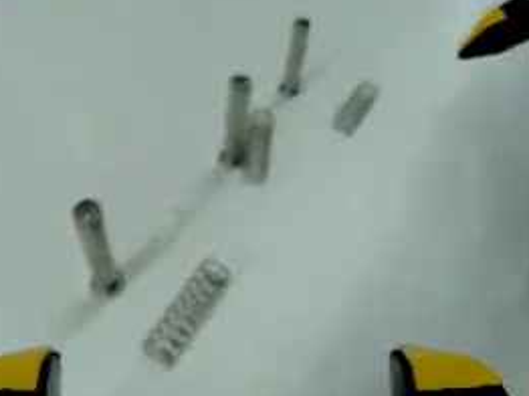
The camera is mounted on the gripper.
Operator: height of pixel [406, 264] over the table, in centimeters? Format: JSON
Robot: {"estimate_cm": 0.0}
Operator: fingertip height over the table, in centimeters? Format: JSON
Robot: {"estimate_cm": 6.3}
